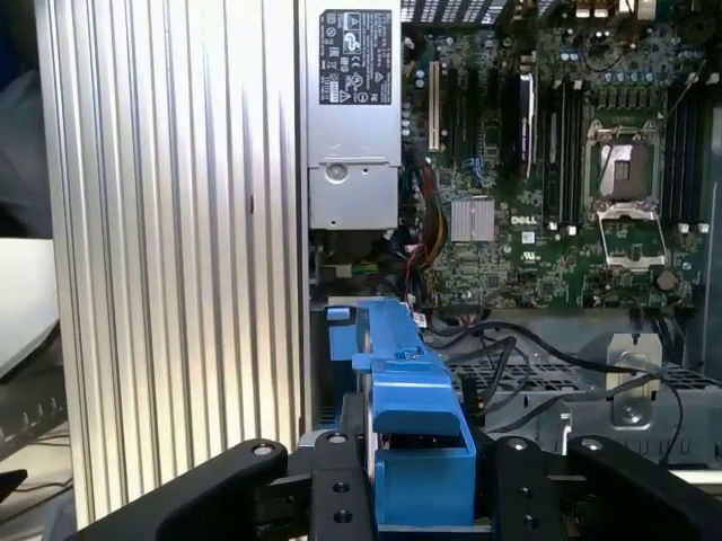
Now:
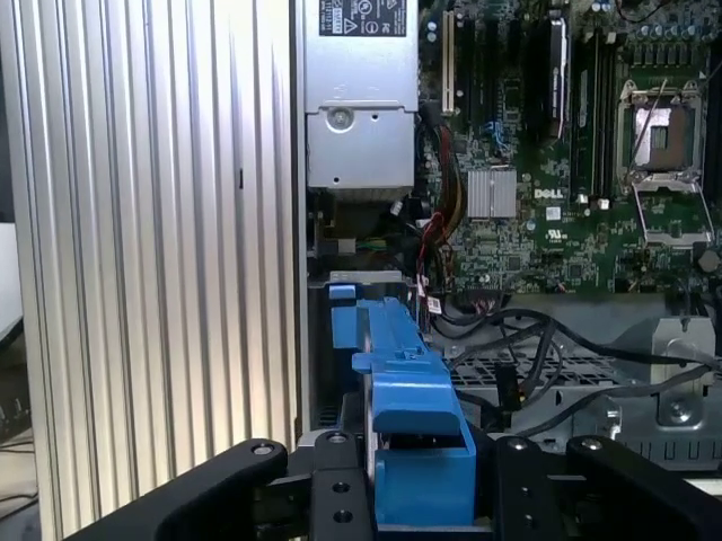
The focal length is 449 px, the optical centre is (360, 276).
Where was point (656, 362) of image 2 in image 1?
[610, 371]
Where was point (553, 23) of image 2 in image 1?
[522, 78]
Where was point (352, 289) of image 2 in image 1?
[346, 311]
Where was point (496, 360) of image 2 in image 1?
[477, 366]
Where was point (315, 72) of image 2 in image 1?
[316, 134]
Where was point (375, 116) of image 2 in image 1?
[365, 170]
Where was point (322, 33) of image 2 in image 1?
[321, 102]
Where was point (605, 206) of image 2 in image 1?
[572, 232]
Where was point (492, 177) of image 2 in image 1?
[473, 206]
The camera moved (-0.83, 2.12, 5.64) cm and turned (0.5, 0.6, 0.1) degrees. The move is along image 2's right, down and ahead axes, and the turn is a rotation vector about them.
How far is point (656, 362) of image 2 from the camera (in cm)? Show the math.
Same point in image 1: (610, 371)
Lens distortion: small
Corrected for the turn = (610, 371) rotated by (-0.5, -0.6, -0.1) degrees = (605, 374)
Shift in x = 605 − 656 = -51 px
Pixels from centre = 605 − 360 = 245 px
Depth = (focal length × move right − pixels from centre × move ahead) ÷ shift = (449 × (-0.83) − 245 × 5.64) ÷ (-51) = (-372.67 − 1381.8) ÷ (-51) = -1754.47 ÷ (-51) = 34.4 cm
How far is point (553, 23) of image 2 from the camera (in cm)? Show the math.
Same point in image 1: (522, 78)
Lens distortion: small
Corrected for the turn = (522, 78) rotated by (-0.5, -0.6, -0.1) degrees = (516, 83)
Shift in y = 83 − 23 = 60 px
Pixels from centre = 83 − 276 = -193 px
Depth = (focal length × move down − pixels from centre × move ahead) ÷ shift = (449 × 2.12 − (-193) × 5.64) ÷ 60 = (951.88 − (-1088.52)) ÷ 60 = 2040.4 ÷ 60 = 34.0 cm
